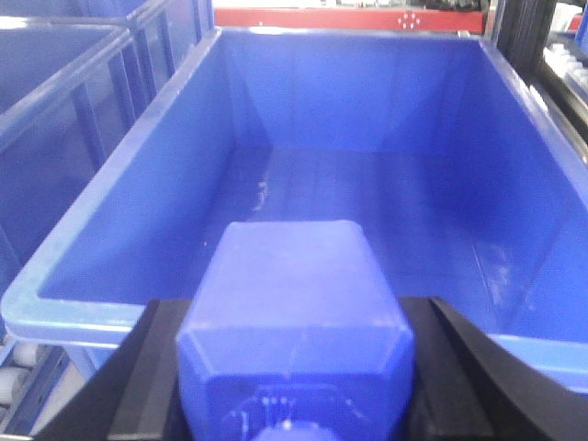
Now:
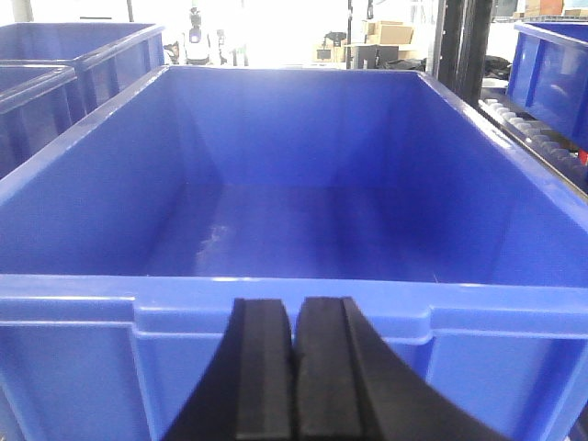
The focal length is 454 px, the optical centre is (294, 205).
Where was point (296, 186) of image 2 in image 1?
[343, 150]
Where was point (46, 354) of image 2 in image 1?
hidden
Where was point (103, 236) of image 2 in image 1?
[168, 220]
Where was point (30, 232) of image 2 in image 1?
[111, 237]
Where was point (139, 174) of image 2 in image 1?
[196, 151]
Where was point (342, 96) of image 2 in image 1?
[397, 63]
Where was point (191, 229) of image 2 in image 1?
[243, 196]
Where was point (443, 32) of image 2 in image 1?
out of view
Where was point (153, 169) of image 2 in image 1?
[208, 141]
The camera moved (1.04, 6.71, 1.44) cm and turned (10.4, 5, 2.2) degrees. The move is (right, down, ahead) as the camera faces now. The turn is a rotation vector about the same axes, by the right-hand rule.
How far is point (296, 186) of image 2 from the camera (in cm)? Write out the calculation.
Match in image 1: (343, 150)
Lens distortion: small
Without the rotation = (343, 150) rotated by (-10.4, -5, -2.2) degrees = (302, 232)
Shift in y = 232 - 186 = 46 px
Pixels from centre = 232 - 205 = 27 px
Depth = (focal length × move down - pixels from centre × move ahead) / shift = (454 × 6.71 - 27 × 1.44) / 46 = (3046.34 - 38.88) / 46 = 3007.46 / 46 = 65.4 cm
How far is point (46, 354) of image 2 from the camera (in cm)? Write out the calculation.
Match in image 1: hidden, so can't triangulate
Depth ≈ 21.5 cm
